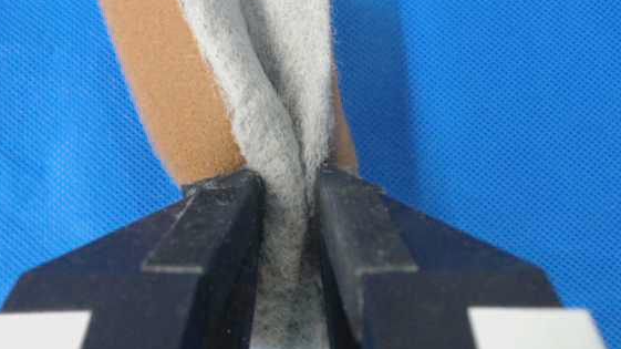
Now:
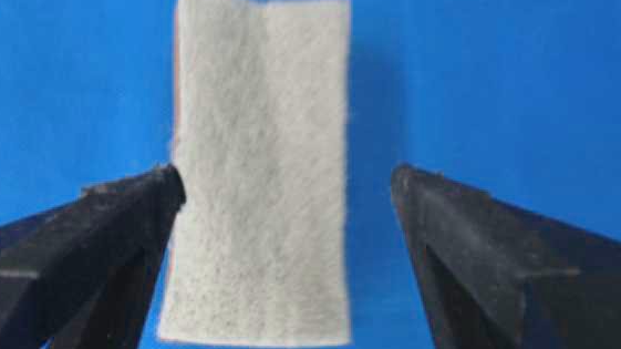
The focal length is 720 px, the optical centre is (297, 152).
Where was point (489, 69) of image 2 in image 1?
[512, 12]
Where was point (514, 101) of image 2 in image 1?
[543, 52]
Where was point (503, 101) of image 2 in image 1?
[529, 52]
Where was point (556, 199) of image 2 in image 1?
[595, 173]
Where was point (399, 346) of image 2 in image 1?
out of view
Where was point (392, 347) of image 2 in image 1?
out of view
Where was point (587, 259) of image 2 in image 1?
on the gripper
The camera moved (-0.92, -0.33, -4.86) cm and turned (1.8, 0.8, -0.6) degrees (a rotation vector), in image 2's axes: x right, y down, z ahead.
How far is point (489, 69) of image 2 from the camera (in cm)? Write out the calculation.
In image 1: (512, 12)
Lens distortion: small
Corrected for the turn = (512, 12) rotated by (-1.8, -0.8, 0.6) degrees = (501, 38)
Shift in y = 38 - 69 = -31 px
Pixels from centre = 38 - 152 = -114 px
Depth = (focal length × move down - pixels from centre × move ahead) / shift = (720 × (-0.33) - (-114) × (-4.86)) / (-31) = (-237.6 - 554.04) / (-31) = -791.64 / (-31) = 25.5 cm
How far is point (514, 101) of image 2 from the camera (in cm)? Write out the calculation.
In image 1: (543, 52)
Lens distortion: small
Corrected for the turn = (543, 52) rotated by (-1.8, -0.8, 0.6) degrees = (532, 78)
Shift in y = 78 - 101 = -23 px
Pixels from centre = 78 - 152 = -74 px
Depth = (focal length × move down - pixels from centre × move ahead) / shift = (720 × (-0.33) - (-74) × (-4.86)) / (-23) = (-237.6 - 359.64) / (-23) = -597.24 / (-23) = 26.0 cm
